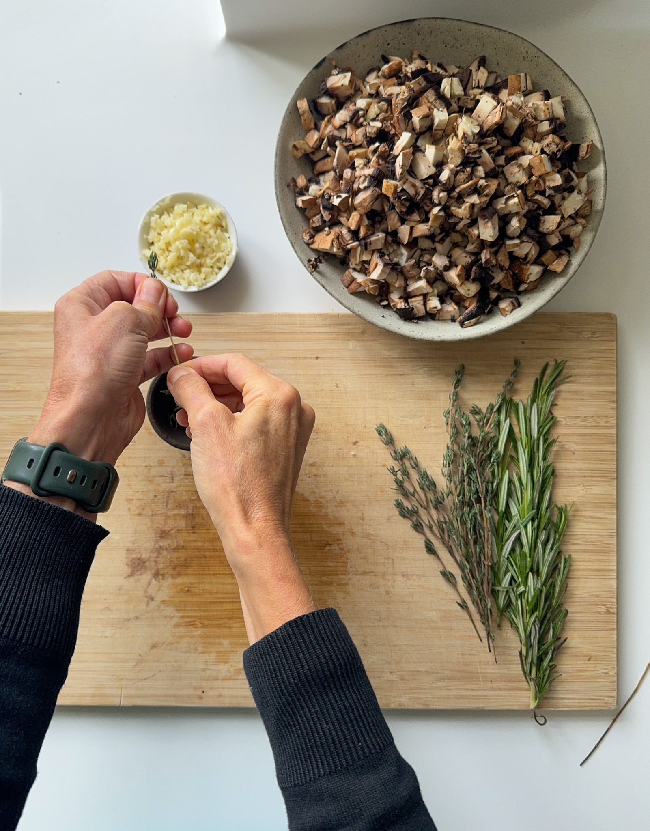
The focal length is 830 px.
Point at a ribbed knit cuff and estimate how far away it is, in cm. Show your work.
Position in the image: (313, 699)
Opposite edges: (293, 621), (333, 772)
Size in the image = sqrt((333 - 293)^2 + (772 - 621)^2) = 156 px
True size: about 8.2 cm
Depth = focal length * true size / size in the image = 830 * 8.2 / 156 = 43.6 cm
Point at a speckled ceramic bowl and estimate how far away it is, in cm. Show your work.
Position in the image: (455, 52)
Opposite edges: (377, 324), (487, 27)
Size in the image = sqrt((487 - 377)^2 + (324 - 27)^2) = 317 px
True size: about 21.0 cm
Depth = focal length * true size / size in the image = 830 * 21.0 / 317 = 55.0 cm
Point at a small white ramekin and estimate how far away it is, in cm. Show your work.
Position in the image: (167, 206)
Opposite edges: (156, 202), (223, 278)
Size in the image = sqrt((223 - 156)^2 + (278 - 202)^2) = 101 px
True size: about 6.9 cm
Depth = focal length * true size / size in the image = 830 * 6.9 / 101 = 56.7 cm
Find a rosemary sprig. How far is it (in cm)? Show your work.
Position in the image: (534, 538)
Opposite edges: (534, 715), (546, 366)
Size in the image = sqrt((546 - 534)^2 + (715 - 366)^2) = 349 px
True size: about 24.0 cm
Depth = focal length * true size / size in the image = 830 * 24.0 / 349 = 57.1 cm
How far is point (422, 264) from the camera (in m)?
0.550
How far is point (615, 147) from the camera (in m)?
0.600
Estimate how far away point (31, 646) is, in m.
0.449
